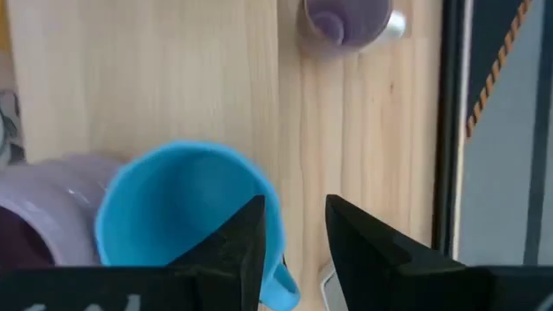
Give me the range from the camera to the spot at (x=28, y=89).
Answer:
It's 21.0 cm away.
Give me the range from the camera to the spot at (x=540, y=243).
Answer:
It's 136.5 cm away.
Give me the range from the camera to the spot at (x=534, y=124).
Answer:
It's 128.7 cm away.
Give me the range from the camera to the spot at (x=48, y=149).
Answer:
It's 21.4 cm away.
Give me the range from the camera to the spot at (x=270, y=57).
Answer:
It's 22.3 cm away.
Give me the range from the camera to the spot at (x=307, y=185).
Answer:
It's 38.7 cm away.
